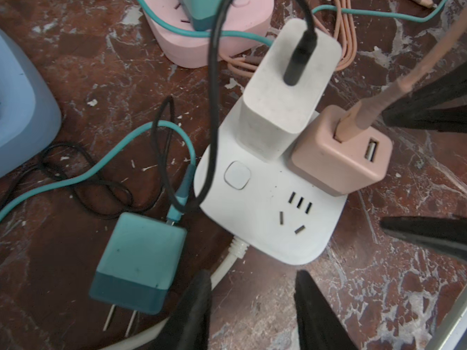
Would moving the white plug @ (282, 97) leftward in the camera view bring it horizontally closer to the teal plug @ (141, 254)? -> yes
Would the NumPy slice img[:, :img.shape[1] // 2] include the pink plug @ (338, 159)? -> no
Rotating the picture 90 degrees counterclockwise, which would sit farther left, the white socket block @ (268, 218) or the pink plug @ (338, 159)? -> the pink plug
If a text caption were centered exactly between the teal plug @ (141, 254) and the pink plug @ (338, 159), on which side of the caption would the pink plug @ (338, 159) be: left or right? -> right
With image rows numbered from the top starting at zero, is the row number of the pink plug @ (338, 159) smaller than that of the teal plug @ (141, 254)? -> yes
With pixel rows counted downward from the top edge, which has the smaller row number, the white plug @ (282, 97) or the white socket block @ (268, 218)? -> the white plug
